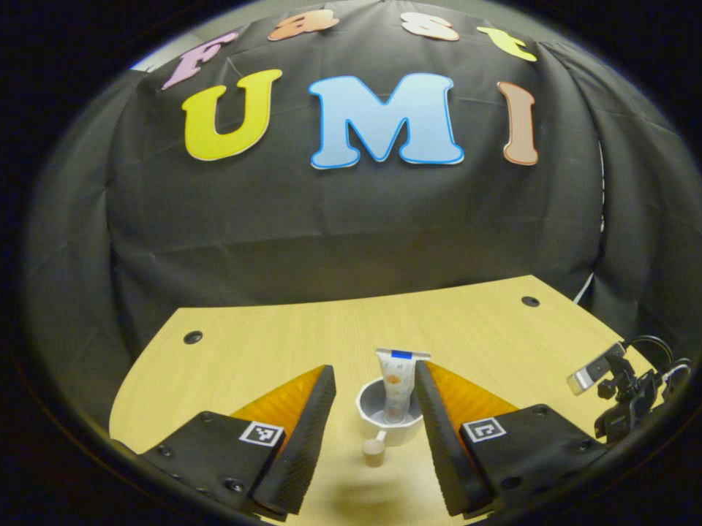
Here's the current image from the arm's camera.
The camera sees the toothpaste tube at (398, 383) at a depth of 202 mm.
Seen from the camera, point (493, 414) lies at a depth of 67 mm.
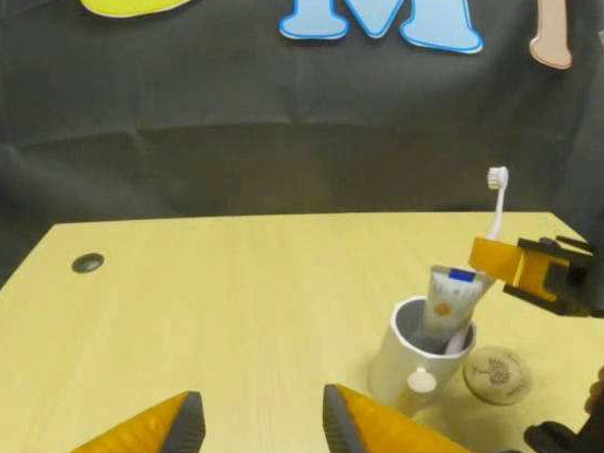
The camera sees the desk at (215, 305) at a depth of 461 mm.
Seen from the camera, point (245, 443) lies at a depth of 277 mm.
